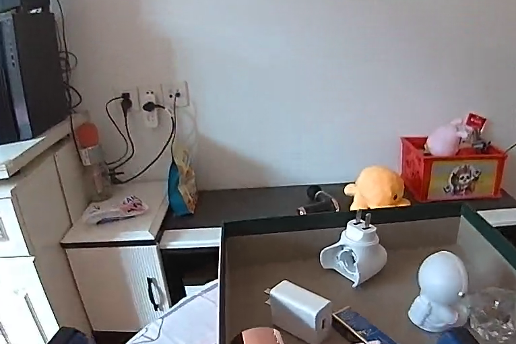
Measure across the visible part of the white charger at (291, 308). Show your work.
True size ≈ 5.9 cm
Opposite edges: (269, 297), (331, 328)
Size in the image = √((331 - 269)² + (328 - 297)²) = 69 px
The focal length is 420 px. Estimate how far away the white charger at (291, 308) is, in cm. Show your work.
Depth = focal length × true size / size in the image = 420 × 5.9 / 69 = 35.9 cm
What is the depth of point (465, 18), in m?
1.231
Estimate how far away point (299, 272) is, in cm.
43.4
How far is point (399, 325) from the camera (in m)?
0.346
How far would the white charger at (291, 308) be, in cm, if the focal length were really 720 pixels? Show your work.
Depth = focal length × true size / size in the image = 720 × 5.9 / 69 = 61.6 cm
